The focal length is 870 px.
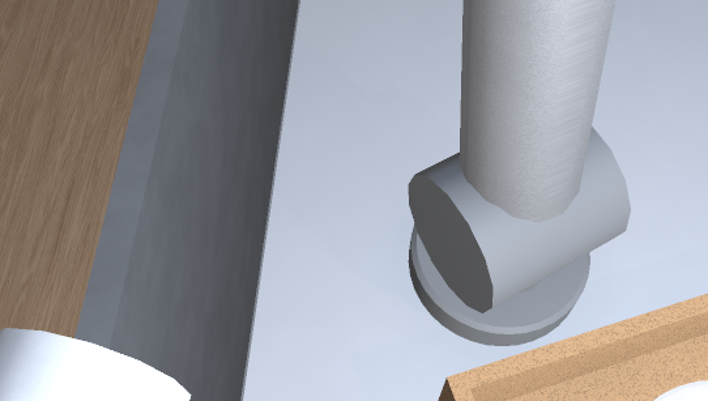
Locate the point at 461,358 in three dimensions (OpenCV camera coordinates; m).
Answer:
(0.084, 0.122, 0.675)

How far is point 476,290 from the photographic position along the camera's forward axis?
604 mm

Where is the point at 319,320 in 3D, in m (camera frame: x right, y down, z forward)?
(-0.027, 0.094, 0.688)

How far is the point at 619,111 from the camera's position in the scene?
0.789m

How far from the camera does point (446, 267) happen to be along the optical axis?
0.639 meters

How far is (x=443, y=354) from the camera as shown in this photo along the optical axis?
0.677m

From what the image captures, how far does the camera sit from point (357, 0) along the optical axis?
33.27 inches

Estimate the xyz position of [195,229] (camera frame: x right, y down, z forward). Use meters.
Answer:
(-0.125, 0.023, 0.698)

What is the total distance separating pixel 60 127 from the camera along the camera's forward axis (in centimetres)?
171.4

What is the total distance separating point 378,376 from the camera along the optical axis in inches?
26.28

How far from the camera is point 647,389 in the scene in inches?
26.08

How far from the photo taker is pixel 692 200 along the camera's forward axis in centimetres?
74.6
